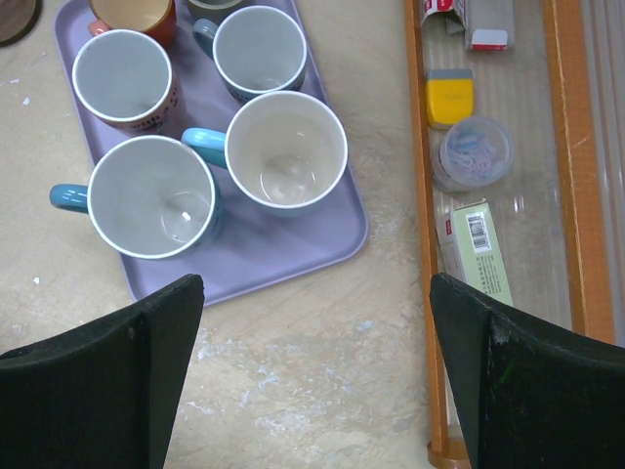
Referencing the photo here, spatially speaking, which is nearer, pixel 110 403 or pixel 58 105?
pixel 110 403

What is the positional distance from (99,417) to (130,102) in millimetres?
304

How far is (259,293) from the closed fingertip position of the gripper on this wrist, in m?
0.212

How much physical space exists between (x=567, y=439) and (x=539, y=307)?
0.348m

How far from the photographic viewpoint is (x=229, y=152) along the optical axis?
257mm

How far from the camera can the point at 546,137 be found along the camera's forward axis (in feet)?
1.267

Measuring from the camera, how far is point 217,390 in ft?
1.123

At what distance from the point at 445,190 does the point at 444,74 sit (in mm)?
110

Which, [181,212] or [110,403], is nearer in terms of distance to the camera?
[110,403]

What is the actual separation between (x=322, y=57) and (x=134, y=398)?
1.184ft

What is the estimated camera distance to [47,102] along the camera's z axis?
35.1cm

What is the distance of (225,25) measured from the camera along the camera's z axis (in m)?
0.278

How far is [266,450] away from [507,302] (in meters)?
0.245

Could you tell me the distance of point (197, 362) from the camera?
34.3 cm

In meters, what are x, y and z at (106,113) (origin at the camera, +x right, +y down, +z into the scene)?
(-0.161, -0.095, 0.287)

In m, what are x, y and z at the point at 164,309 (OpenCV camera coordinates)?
(-0.046, 0.021, 0.113)

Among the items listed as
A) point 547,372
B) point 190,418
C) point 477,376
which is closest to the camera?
point 547,372

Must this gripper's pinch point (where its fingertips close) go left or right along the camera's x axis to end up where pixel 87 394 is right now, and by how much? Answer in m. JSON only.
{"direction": "left", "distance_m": 0.045}

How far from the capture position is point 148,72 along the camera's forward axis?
298 millimetres

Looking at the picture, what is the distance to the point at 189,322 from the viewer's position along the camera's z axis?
134 mm

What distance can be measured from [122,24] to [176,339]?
29.7cm

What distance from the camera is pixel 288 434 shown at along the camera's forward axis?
1.130 ft

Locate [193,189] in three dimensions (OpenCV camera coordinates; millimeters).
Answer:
(-112, -45, 342)

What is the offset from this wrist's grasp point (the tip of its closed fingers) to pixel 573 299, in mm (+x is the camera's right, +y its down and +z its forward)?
(146, 18, 66)

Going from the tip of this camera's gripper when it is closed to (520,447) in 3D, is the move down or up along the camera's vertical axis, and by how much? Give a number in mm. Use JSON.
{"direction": "down", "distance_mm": 30}

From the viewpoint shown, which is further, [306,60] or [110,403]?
[306,60]

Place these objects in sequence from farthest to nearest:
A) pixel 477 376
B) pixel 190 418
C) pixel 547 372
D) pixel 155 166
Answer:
1. pixel 190 418
2. pixel 155 166
3. pixel 477 376
4. pixel 547 372
